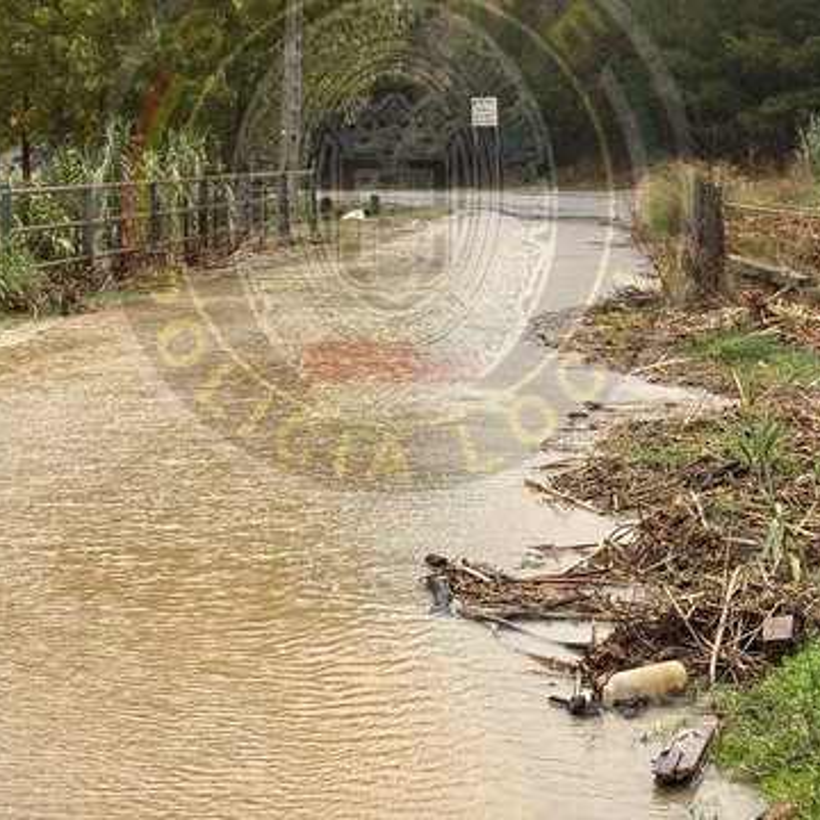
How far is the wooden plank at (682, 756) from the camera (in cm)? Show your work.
Endpoints: (707, 715), (663, 787)
Actual size: about 21.7 cm
Size in the image = sqrt((707 - 663)^2 + (787 - 715)^2) = 84 px
Focal length: about 1800 px
Depth = focal length * actual size / size in the image = 1800 * 21.7 / 84 = 465.0 cm
